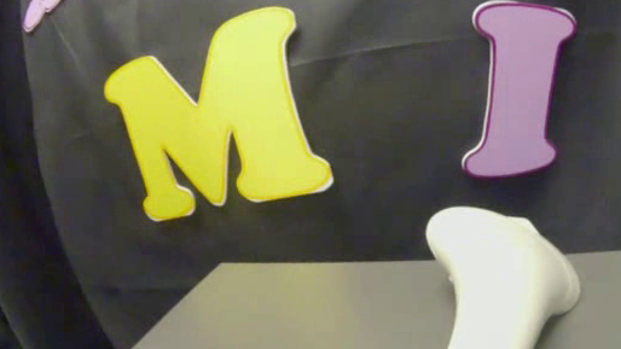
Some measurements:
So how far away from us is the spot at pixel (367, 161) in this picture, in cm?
approx. 53.3 cm
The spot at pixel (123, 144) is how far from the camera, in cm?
approx. 64.0 cm
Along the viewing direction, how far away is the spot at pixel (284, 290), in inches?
approx. 12.9 in
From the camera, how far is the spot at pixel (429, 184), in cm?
approx. 51.7 cm
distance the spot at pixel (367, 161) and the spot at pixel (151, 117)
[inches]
approx. 14.4 in
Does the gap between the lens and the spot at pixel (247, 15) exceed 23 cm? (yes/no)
yes
